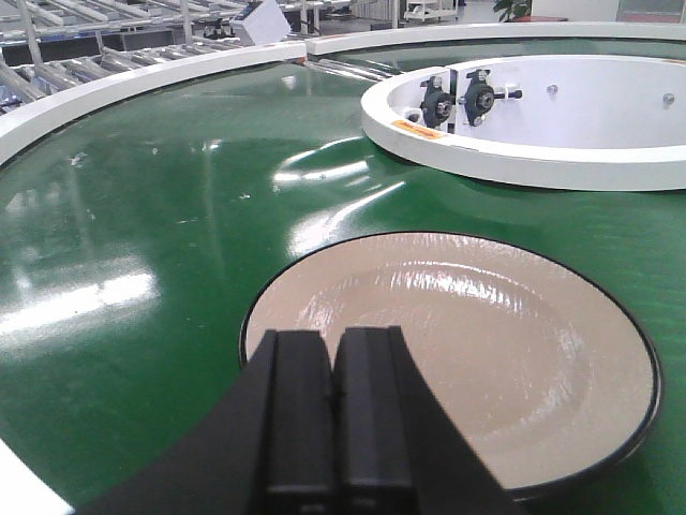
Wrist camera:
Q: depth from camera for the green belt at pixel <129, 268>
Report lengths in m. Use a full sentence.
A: Along the camera's viewing axis, the green belt at pixel <129, 268> is 0.465 metres out.
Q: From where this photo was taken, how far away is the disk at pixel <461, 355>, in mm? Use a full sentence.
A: From the lens, the disk at pixel <461, 355> is about 317 millimetres away.
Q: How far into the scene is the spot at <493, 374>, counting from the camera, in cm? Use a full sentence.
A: Looking through the camera, the spot at <493, 374> is about 30.2 centimetres away.
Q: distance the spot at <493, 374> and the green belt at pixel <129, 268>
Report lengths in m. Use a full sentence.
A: The Euclidean distance from the spot at <493, 374> to the green belt at pixel <129, 268> measures 0.318 metres.
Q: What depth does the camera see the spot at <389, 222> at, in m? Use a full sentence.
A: Measured from the camera, the spot at <389, 222> is 0.526 metres away.
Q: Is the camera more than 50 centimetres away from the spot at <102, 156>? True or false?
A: True.
